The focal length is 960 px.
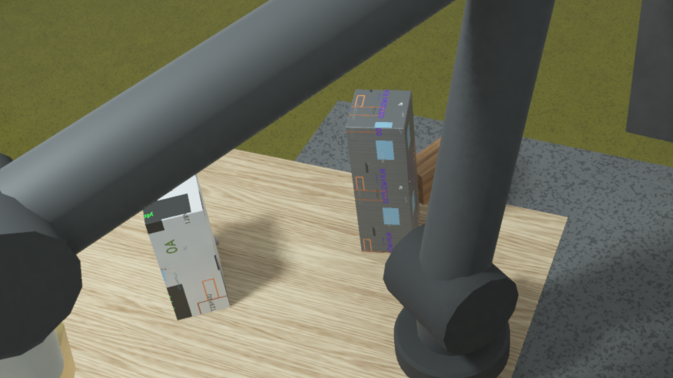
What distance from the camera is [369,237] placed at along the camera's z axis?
1170 mm

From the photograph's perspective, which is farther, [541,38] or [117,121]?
[541,38]

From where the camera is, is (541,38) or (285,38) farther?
(541,38)

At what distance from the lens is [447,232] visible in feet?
3.01

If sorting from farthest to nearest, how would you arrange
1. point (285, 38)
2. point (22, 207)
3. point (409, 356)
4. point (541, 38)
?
point (409, 356), point (541, 38), point (285, 38), point (22, 207)

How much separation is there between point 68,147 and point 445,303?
447 millimetres

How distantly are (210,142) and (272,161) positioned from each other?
0.69 metres

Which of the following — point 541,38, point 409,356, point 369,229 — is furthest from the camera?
point 369,229

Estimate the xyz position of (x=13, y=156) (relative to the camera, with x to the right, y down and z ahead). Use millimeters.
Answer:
(-953, -96, 2819)

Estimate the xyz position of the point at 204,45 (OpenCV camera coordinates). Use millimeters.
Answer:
(-91, -99, 660)

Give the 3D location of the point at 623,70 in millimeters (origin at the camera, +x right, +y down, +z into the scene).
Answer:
(845, -350, 2813)

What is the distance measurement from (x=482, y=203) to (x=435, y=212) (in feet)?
0.17

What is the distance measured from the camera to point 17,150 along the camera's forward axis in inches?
111.78

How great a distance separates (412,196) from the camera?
1146mm

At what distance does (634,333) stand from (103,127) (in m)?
0.68

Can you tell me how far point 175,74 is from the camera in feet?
2.11

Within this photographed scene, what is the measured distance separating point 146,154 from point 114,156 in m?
0.02

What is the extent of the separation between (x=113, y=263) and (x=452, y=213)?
51.3 cm

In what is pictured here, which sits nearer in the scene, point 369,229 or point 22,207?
point 22,207

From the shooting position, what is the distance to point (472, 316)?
95.1 cm

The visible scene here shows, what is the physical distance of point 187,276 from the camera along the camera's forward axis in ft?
3.60

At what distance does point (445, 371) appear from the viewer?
100.2cm

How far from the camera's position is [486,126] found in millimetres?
843
